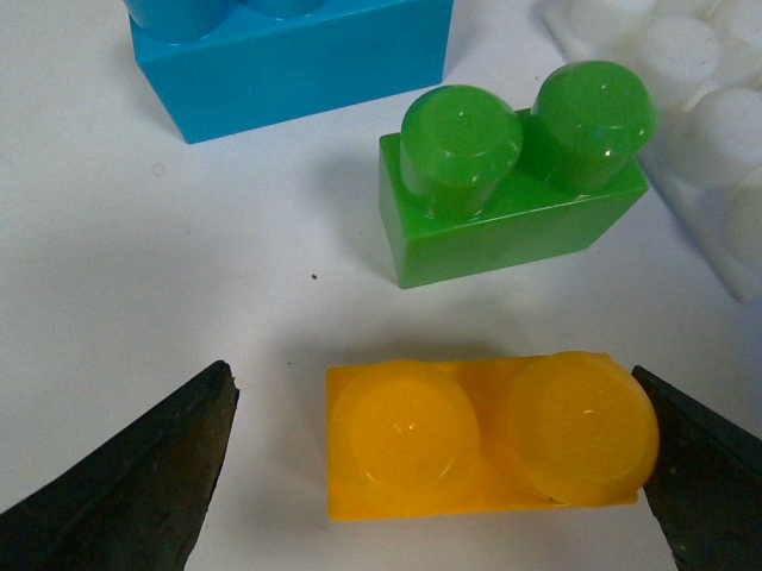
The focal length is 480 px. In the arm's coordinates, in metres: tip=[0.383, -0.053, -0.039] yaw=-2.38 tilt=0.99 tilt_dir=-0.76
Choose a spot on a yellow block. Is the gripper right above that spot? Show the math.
Yellow block: at (488, 439)
Going straight down, the gripper lands at: (428, 378)
Error right in the image ≈ 0.011 m
Error up in the image ≈ -0.013 m
Image right, in the arm's axes = (cos(yaw), sin(yaw)) = (cos(-2.38), sin(-2.38)) = (-0.724, -0.690)
Image up, in the arm's axes = (-sin(yaw), cos(yaw)) = (0.690, -0.724)
Move = error right × image right + error up × image up = 0.011 × (-0.724, -0.690) + (-0.013) × (0.690, -0.724) = (-0.017, 0.002) m
New position = tip + move = (0.383, -0.053) + (-0.017, 0.002) = (0.366, -0.051) m
Distance to move = √((-0.017)² + 0.002²) = 0.017 m
Lined up (within 0.02 m)? 0.017 < 0.02, so yes
